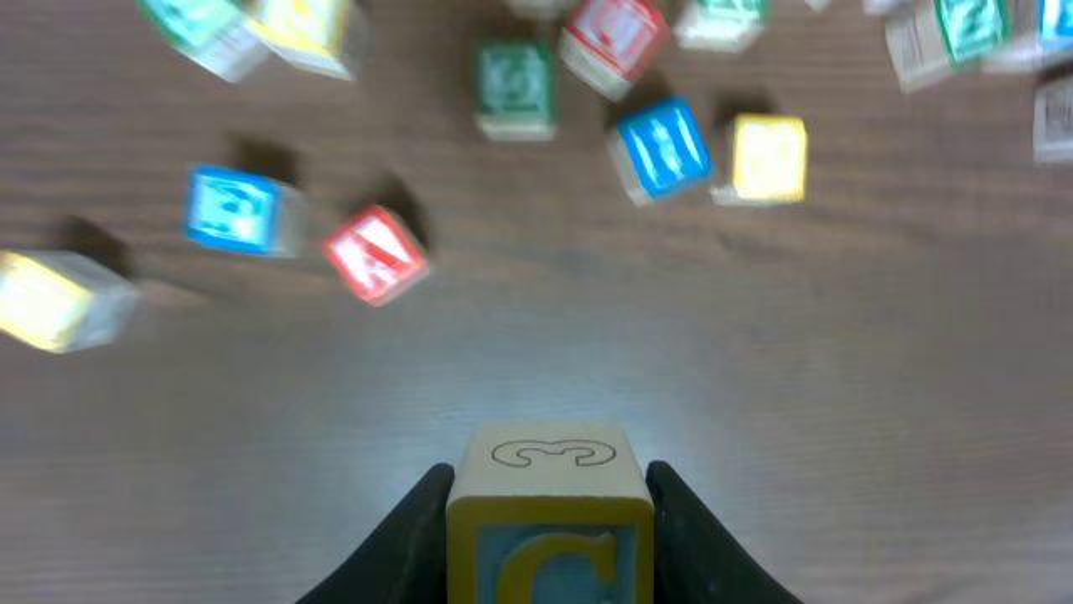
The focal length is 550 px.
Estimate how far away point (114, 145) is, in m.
0.240
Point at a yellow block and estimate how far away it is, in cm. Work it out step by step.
Pixel: (768, 135)
Edges: (770, 116), (770, 198)
Span in pixels = 198 − 116 = 82 px
Actual span ≈ 3.4 cm
Depth = focal length × actual span / span in pixels = 550 × 3.4 / 82 = 22.8 cm
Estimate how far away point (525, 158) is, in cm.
25.1
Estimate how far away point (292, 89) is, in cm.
24.2
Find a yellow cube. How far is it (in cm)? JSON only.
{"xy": [314, 31], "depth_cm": 21.2}
